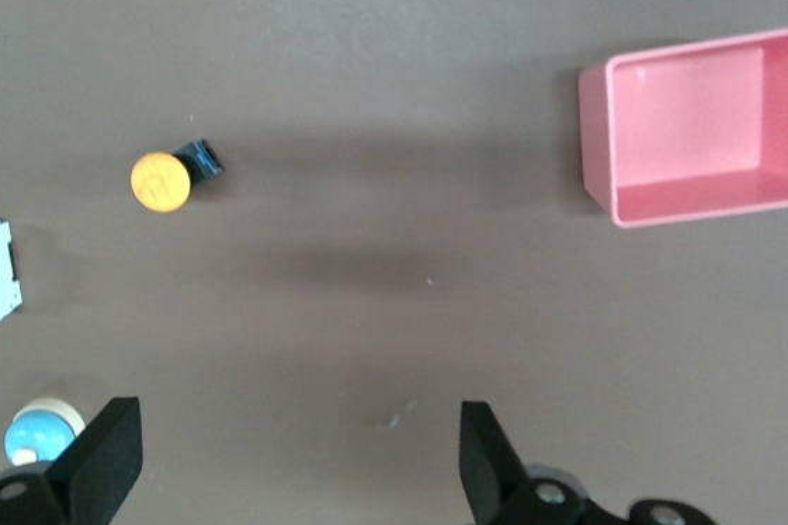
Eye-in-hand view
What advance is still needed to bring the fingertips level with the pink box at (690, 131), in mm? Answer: 245 mm.
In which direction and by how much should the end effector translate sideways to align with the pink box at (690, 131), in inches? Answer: Right by 10.7 in.
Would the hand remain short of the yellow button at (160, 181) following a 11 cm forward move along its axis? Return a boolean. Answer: True
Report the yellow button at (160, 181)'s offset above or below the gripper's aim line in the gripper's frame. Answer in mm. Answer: Up by 60 mm.
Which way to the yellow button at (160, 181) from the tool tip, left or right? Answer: Left.
